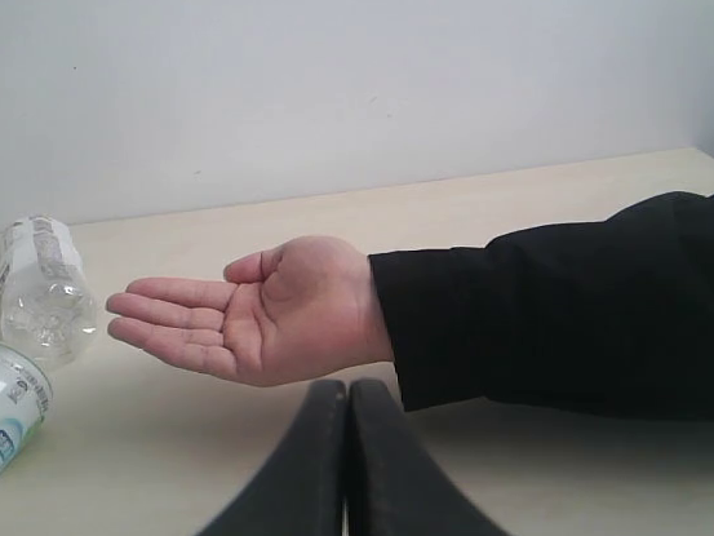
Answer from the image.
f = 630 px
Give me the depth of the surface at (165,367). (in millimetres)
approx. 446 millimetres

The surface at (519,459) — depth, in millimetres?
approx. 360 millimetres

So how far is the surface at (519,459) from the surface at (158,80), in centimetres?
approx. 44.1 centimetres

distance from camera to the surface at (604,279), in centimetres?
approx. 29.1 centimetres

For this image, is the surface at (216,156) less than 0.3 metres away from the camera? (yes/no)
no

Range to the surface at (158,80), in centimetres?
approx. 57.3 centimetres

